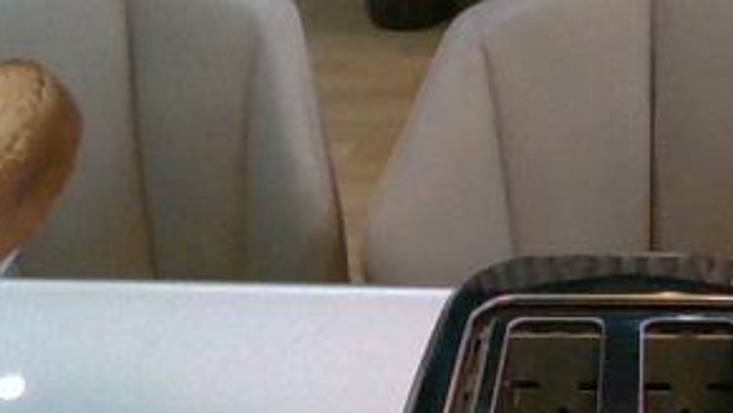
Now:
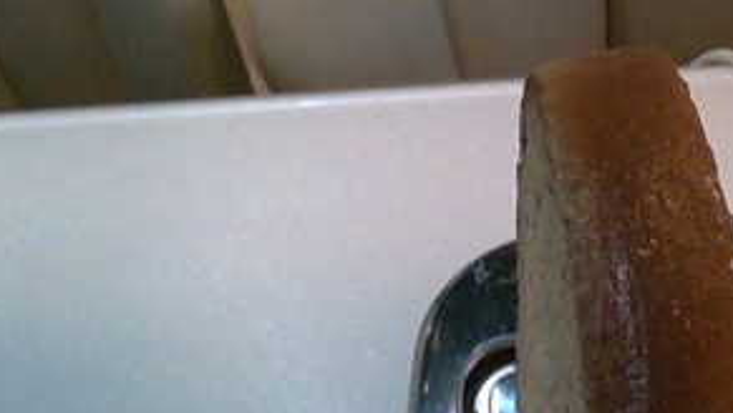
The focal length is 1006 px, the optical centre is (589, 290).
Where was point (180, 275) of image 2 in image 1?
[270, 390]
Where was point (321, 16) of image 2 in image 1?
[418, 237]
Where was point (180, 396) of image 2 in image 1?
out of view
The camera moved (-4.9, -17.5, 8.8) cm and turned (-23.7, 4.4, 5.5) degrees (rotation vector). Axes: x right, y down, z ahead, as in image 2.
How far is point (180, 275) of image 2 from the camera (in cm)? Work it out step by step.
Match in image 1: (270, 390)
Lens distortion: small
Corrected for the turn = (270, 390) rotated by (23.7, -4.4, -5.5) degrees = (158, -3)
Parallax in y = -3 - 275 = -278 px
Pixels from centre = -3 - 290 = -293 px
Depth = (focal length * move down - pixels from centre * move ahead) / parallax = (1006 * (-17.5) - (-293) * 8.8) / (-278) = (-17605 - (-2578.4)) / (-278) = -15026.6 / (-278) = 54.1 cm
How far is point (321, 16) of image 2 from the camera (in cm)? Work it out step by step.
Match in image 1: (418, 237)
Lens distortion: small
Corrected for the turn = (418, 237) rotated by (23.7, -4.4, -5.5) degrees = (285, -197)
Parallax in y = -197 - 16 = -213 px
Pixels from centre = -197 - 290 = -487 px
Depth = (focal length * move down - pixels from centre * move ahead) / parallax = (1006 * (-17.5) - (-487) * 8.8) / (-213) = (-17605 - (-4285.6)) / (-213) = -13319.4 / (-213) = 62.5 cm
